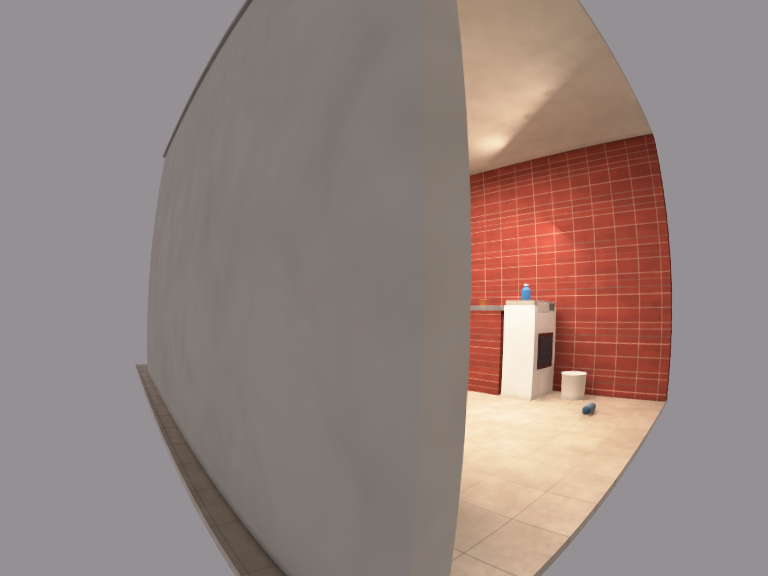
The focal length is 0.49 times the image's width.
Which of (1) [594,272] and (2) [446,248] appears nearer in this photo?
(2) [446,248]

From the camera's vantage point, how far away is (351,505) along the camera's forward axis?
664mm

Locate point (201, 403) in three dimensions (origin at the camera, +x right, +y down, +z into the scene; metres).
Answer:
(-0.867, 0.549, 1.587)

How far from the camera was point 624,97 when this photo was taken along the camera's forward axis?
2503 mm

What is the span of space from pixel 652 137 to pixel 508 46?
6.746 feet

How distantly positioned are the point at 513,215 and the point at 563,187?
2.382 ft

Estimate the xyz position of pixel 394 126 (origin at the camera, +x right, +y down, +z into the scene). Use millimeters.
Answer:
(19, -292, 638)

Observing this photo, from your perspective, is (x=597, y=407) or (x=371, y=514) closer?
(x=371, y=514)

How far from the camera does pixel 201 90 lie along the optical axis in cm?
251.0

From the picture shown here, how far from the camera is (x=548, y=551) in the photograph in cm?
99.5

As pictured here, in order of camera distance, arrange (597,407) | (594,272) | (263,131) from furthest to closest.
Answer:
(594,272), (597,407), (263,131)

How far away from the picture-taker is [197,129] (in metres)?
2.285

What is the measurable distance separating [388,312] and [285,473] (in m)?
0.585

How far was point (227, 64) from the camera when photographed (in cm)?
187.5

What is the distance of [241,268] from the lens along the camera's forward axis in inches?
46.81

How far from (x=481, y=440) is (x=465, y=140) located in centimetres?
212.6

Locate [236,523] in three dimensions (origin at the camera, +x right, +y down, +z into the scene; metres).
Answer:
(-0.561, 0.895, 1.160)

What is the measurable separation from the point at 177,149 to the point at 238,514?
322.5cm

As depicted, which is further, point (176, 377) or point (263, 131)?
point (176, 377)

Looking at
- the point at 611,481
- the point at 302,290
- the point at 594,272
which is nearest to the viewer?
the point at 302,290

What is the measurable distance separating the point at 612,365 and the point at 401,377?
358.7 centimetres

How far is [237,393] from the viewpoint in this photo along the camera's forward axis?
117.3 centimetres

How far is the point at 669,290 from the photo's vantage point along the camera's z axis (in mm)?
2872
